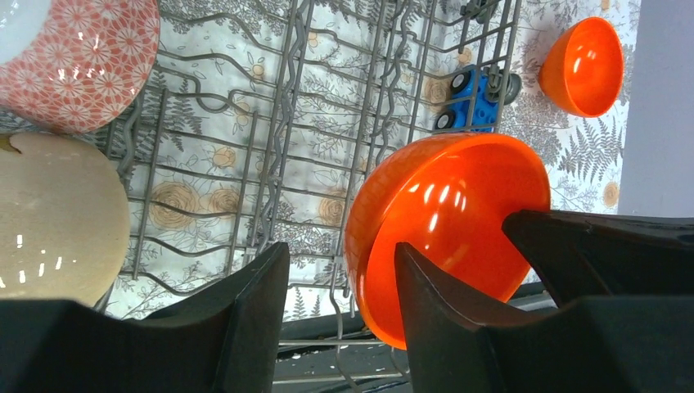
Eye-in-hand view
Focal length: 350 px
- Give the straight-line distance between the orange bowl seen at 437,198 and the tool tip. In cm, please. Number only.
= 7.1
- Along the tool's pointing axis, how far past the tip is the pink patterned bowl seen at 78,44? In cm, please. Number only.
= 9.0
- how far sideways is the pink patterned bowl seen at 78,44 from the tool tip
In cm, please. Number only. Count left as positive.
= 13.4
